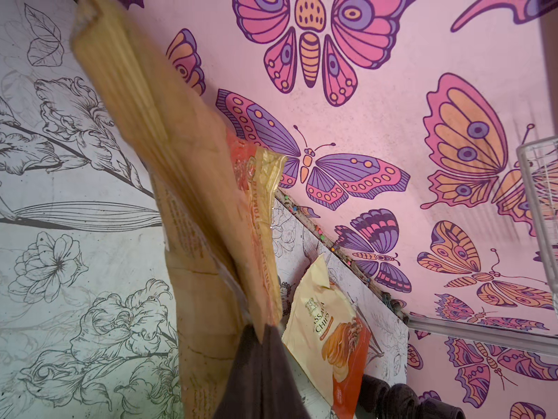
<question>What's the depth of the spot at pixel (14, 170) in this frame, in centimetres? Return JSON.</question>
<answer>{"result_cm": 20.9}</answer>
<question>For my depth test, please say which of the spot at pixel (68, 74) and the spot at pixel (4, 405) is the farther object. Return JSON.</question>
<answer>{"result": "spot at pixel (68, 74)"}</answer>
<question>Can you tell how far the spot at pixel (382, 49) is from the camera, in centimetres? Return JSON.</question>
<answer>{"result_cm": 24.6}</answer>
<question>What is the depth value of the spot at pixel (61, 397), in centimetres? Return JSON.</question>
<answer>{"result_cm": 21.4}</answer>
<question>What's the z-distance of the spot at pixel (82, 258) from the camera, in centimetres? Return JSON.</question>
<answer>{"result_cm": 23.7}</answer>
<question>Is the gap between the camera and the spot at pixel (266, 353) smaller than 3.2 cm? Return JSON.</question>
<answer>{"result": false}</answer>
